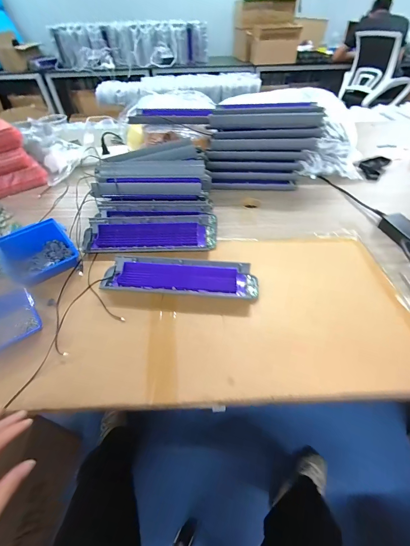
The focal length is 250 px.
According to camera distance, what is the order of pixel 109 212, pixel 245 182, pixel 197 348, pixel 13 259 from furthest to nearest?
1. pixel 245 182
2. pixel 109 212
3. pixel 13 259
4. pixel 197 348

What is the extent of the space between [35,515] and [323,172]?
1280 mm

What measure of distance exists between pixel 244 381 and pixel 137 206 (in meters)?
0.452

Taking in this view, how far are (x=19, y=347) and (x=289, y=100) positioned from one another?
955 mm

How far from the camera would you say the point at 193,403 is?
0.335 metres

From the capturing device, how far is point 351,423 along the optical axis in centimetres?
106.4

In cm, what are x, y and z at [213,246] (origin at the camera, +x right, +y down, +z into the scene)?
(1.9, -5.8, 54.3)

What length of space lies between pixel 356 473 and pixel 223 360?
107.2cm

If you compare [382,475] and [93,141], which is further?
[382,475]

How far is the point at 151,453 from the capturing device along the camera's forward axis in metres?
0.746

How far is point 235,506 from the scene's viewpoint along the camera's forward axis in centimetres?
83.6

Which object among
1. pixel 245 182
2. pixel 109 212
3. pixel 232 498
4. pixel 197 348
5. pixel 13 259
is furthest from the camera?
pixel 232 498

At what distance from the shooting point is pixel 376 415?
3.328 feet

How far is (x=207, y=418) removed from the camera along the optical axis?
88.6cm

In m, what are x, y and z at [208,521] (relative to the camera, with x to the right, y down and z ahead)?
(0.012, 0.790, 0.784)

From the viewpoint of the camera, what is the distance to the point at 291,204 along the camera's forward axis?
0.705m

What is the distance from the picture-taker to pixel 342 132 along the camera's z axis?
0.725 m

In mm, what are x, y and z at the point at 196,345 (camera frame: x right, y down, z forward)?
(-14, 114, 390)

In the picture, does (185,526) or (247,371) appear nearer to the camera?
(247,371)

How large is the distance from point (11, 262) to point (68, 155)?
53.2cm

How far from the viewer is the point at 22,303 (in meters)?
0.403

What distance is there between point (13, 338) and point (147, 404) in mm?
239

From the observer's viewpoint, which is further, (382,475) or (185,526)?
(382,475)
